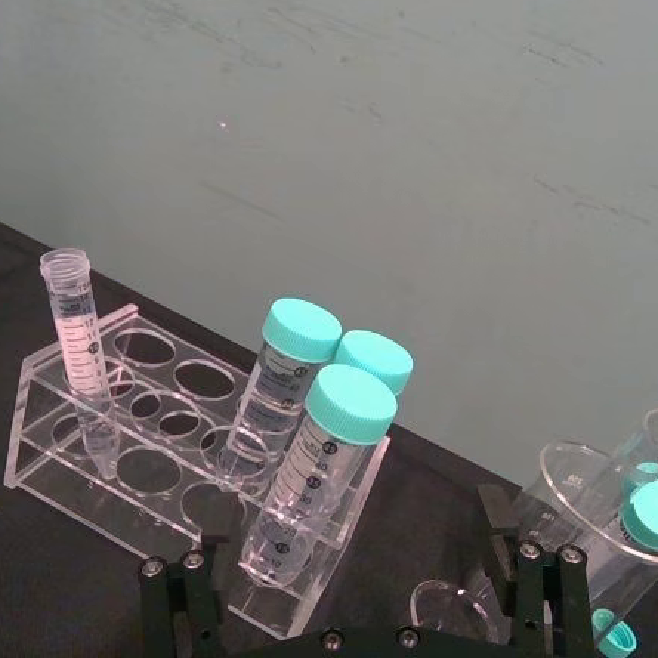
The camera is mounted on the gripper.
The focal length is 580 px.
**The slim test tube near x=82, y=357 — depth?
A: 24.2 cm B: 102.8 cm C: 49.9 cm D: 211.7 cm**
A

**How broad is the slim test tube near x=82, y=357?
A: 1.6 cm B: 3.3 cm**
A

